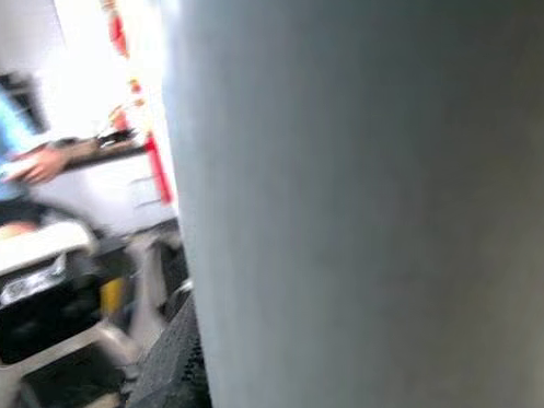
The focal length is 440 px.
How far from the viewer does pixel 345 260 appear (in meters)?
0.05

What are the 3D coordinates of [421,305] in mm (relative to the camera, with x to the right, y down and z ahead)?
(17, 12, 51)

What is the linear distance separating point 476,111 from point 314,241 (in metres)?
0.02

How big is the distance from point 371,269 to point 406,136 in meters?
0.02

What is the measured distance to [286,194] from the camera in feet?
0.17

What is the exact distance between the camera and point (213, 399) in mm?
67

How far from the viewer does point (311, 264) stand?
5.2 cm

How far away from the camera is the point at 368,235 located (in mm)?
49

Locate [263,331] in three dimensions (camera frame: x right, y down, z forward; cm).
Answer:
(-0.1, 1.6, 5.8)

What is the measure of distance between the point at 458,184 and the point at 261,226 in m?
0.02

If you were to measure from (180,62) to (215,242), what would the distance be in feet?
0.07

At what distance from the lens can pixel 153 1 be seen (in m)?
0.05

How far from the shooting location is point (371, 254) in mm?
50

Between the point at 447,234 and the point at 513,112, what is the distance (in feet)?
0.05

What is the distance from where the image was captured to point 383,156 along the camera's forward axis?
0.153ft

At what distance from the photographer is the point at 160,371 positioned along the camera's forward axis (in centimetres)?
6.7

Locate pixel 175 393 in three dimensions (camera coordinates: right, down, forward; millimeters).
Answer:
(-14, 27, 64)

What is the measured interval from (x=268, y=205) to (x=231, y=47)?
0.02m
